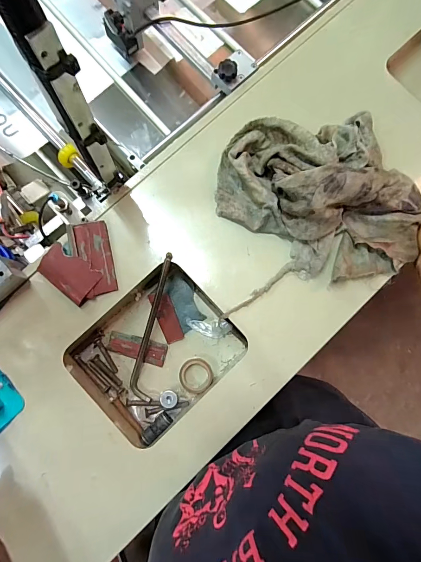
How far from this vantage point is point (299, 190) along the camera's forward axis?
1.202ft

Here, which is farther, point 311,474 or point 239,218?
point 239,218

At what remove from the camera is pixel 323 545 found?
19.6 cm

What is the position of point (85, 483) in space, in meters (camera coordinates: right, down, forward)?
(-0.148, 0.239, 0.371)

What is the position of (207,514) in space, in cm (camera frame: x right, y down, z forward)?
(-0.3, 20.7, 28.0)

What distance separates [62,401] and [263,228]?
1.082 feet

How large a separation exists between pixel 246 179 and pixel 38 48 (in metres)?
0.244

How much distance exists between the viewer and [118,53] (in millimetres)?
549

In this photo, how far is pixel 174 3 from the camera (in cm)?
56.0

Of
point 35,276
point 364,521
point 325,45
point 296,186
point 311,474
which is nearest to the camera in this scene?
point 364,521

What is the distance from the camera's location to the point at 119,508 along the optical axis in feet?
1.213

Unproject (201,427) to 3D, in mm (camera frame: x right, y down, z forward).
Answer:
(-11, 179, 386)

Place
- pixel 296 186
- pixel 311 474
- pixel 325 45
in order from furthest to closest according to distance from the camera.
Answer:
pixel 325 45
pixel 296 186
pixel 311 474

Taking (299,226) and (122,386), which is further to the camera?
(122,386)

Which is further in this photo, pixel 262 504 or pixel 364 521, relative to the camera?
pixel 262 504

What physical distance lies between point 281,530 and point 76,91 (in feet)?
1.204

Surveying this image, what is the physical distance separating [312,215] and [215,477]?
1.002 ft

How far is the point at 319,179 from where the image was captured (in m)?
0.365

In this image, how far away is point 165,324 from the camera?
44.8 cm

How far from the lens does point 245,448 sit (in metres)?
0.330

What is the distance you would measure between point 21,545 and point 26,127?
605mm

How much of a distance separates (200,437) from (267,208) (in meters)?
0.291

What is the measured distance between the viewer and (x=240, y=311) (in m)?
0.407
